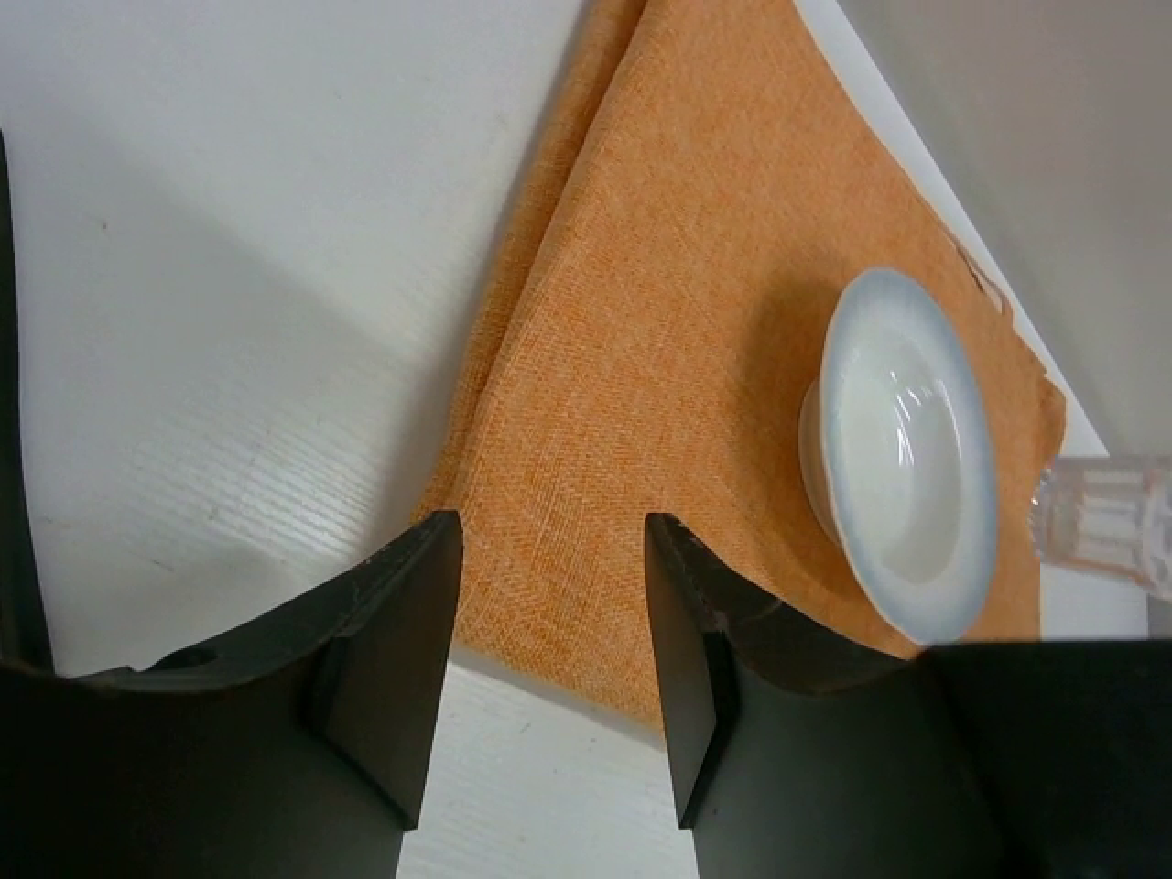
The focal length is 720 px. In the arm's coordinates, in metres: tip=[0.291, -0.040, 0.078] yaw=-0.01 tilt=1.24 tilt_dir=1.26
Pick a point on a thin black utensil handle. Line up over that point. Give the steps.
Thin black utensil handle: at (26, 645)
Spot straight below the gripper: (401, 555)
Gap right in the picture ≈ -0.083 m
Gap up in the picture ≈ -0.023 m
Picture right, in the arm's axes = (cos(yaw), sin(yaw)) = (cos(-0.01), sin(-0.01)) = (1.000, -0.010)
Picture up, in the arm's axes = (-sin(yaw), cos(yaw)) = (0.010, 1.000)
Move = gap right × picture right + gap up × picture up = -0.083 × (1.000, -0.010) + (-0.023) × (0.010, 1.000) = (-0.083, -0.022) m
New position = tip + move = (0.291, -0.040) + (-0.083, -0.022) = (0.208, -0.062) m
Distance to move = √((-0.083)² + (-0.022)²) = 0.086 m
Already lined up (within 0.02 m)? 0.086 ≥ 0.02, so no
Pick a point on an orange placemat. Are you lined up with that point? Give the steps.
Orange placemat: at (709, 191)
Spot straight below the gripper: (401, 555)
Gap right in the picture ≈ 0.128 m
Gap up in the picture ≈ 0.164 m
Picture right, in the arm's axes = (cos(yaw), sin(yaw)) = (cos(-0.01), sin(-0.01)) = (1.000, -0.010)
Picture up, in the arm's axes = (-sin(yaw), cos(yaw)) = (0.010, 1.000)
Move = gap right × picture right + gap up × picture up = 0.128 × (1.000, -0.010) + 0.164 × (0.010, 1.000) = (0.130, 0.163) m
New position = tip + move = (0.291, -0.040) + (0.130, 0.163) = (0.421, 0.123) m
Distance to move = √(0.130² + 0.163²) = 0.208 m
Lined up (within 0.02 m)? 0.208 ≥ 0.02, so no
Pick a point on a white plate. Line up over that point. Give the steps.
White plate: at (898, 453)
Spot straight below the gripper: (401, 555)
Gap right in the picture ≈ 0.273 m
Gap up in the picture ≈ 0.068 m
Picture right, in the arm's axes = (cos(yaw), sin(yaw)) = (cos(-0.01), sin(-0.01)) = (1.000, -0.010)
Picture up, in the arm's axes = (-sin(yaw), cos(yaw)) = (0.010, 1.000)
Move = gap right × picture right + gap up × picture up = 0.273 × (1.000, -0.010) + 0.068 × (0.010, 1.000) = (0.274, 0.065) m
New position = tip + move = (0.291, -0.040) + (0.274, 0.065) = (0.565, 0.025) m
Distance to move = √(0.274² + 0.065²) = 0.282 m
Already lined up (within 0.02 m)? 0.282 ≥ 0.02, so no
